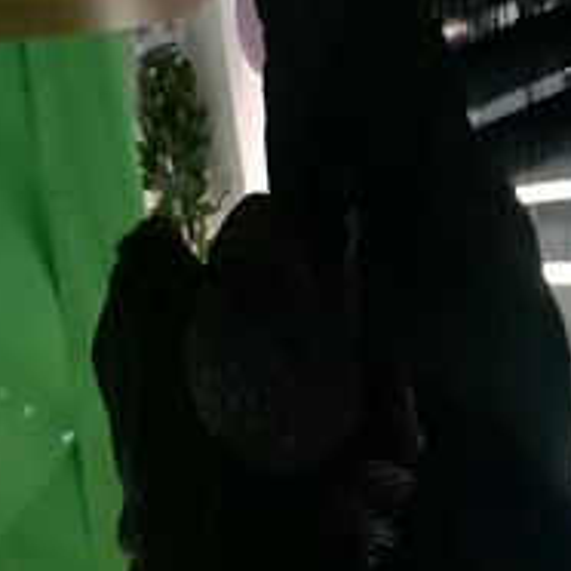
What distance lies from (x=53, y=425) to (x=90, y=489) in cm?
18.2

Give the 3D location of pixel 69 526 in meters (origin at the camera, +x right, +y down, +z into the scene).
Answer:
(-0.732, 0.458, 1.155)

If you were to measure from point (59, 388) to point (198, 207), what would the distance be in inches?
70.72

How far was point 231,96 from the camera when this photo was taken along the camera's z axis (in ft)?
9.050

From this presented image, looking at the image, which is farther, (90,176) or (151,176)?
(151,176)

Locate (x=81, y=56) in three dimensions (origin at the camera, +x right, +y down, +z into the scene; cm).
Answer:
(-70.5, -44.4, 114.8)

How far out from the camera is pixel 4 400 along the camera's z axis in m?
1.006

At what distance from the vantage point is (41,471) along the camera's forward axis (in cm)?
108.8

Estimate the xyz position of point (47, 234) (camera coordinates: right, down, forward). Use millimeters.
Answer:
(-786, -94, 1106)

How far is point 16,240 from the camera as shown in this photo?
1034 millimetres

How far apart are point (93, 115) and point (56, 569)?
2.840ft

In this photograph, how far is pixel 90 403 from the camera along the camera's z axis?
3.872 feet

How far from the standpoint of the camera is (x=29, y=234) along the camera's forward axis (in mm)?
1061

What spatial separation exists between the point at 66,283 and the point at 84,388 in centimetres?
21.2

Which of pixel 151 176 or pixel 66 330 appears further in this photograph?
pixel 151 176

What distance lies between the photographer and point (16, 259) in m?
1.034

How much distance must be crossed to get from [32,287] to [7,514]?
1.268ft

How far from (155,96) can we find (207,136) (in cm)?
45.0

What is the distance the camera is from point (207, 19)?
2.750 m

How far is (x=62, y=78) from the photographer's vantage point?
111.8 centimetres

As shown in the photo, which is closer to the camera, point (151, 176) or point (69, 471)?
point (69, 471)
